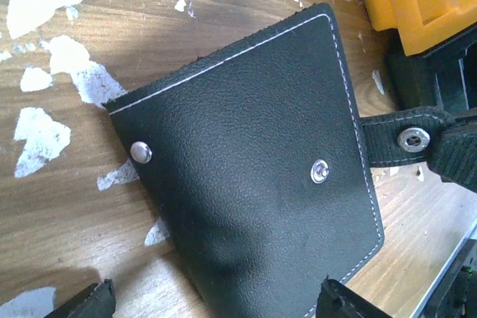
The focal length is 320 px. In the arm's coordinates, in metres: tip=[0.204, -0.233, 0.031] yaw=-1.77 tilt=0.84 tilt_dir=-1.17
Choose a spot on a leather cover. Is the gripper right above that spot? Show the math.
Leather cover: at (236, 127)
Where the gripper would land: (167, 283)
Offset right in the picture ≈ 0.007 m
Offset up in the picture ≈ 0.051 m
Picture right, in the arm's axes = (cos(yaw), sin(yaw)) = (cos(-1.77), sin(-1.77)) = (-0.198, -0.980)
Picture up, in the arm's axes = (-sin(yaw), cos(yaw)) = (0.980, -0.198)
Move = offset right * picture right + offset up * picture up = 0.007 * (-0.198, -0.980) + 0.051 * (0.980, -0.198) = (0.049, -0.017) m
New position = tip + move = (0.204, -0.233) + (0.049, -0.017) = (0.253, -0.250) m
Length of the move = sqrt(0.049^2 + (-0.017)^2) = 0.052 m
Lined up (within 0.02 m)? 0.052 >= 0.02, so no
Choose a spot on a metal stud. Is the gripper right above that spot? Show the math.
Metal stud: at (141, 151)
Where the gripper would land: (167, 283)
Offset right in the picture ≈ -0.017 m
Offset up in the picture ≈ 0.044 m
Picture right, in the arm's axes = (cos(yaw), sin(yaw)) = (cos(-1.77), sin(-1.77)) = (-0.198, -0.980)
Picture up, in the arm's axes = (-sin(yaw), cos(yaw)) = (0.980, -0.198)
Move = offset right * picture right + offset up * picture up = -0.017 * (-0.198, -0.980) + 0.044 * (0.980, -0.198) = (0.046, 0.008) m
New position = tip + move = (0.204, -0.233) + (0.046, 0.008) = (0.250, -0.225) m
Length of the move = sqrt(0.046^2 + 0.008^2) = 0.047 m
Lined up (within 0.02 m)? 0.047 >= 0.02, so no
